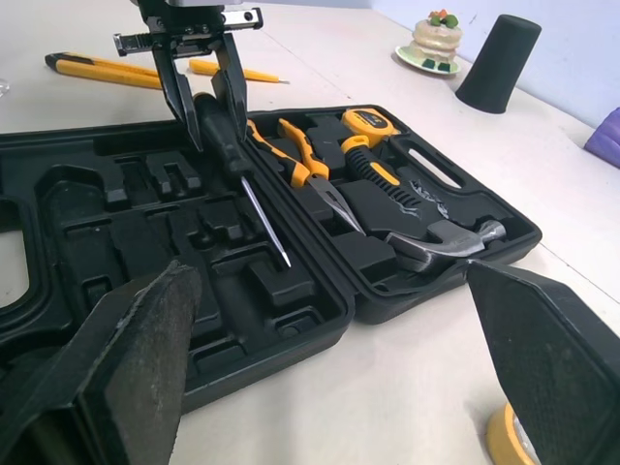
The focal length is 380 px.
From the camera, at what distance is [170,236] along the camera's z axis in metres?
0.235

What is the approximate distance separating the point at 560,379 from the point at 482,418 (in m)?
0.166

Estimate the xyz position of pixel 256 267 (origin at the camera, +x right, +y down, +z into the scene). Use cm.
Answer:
(-3.3, 2.1, 22.7)

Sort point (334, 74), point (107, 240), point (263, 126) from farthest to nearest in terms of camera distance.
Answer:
1. point (334, 74)
2. point (263, 126)
3. point (107, 240)

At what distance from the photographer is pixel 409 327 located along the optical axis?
24.0cm

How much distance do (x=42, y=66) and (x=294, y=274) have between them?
1.247ft

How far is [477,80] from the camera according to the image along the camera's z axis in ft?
1.854

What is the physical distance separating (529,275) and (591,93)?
713mm

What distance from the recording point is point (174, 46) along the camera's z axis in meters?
0.264

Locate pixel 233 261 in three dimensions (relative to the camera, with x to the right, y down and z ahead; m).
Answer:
(-0.048, 0.017, 0.235)

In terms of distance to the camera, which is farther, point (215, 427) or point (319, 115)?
point (319, 115)

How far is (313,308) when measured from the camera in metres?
0.224

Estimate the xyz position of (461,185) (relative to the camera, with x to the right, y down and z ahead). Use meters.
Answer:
(0.136, -0.043, 0.346)

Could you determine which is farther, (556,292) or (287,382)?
(287,382)

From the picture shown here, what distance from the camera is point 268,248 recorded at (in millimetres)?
244

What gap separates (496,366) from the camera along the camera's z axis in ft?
0.286

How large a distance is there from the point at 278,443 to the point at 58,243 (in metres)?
0.168

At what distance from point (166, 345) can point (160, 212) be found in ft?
0.659

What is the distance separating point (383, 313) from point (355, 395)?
4.8 cm

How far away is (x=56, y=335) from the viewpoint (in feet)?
0.586

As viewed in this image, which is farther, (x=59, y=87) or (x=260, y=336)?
(x=59, y=87)

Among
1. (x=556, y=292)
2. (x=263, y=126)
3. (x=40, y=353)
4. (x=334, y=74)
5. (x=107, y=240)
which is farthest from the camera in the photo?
(x=334, y=74)

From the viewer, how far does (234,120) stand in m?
0.288
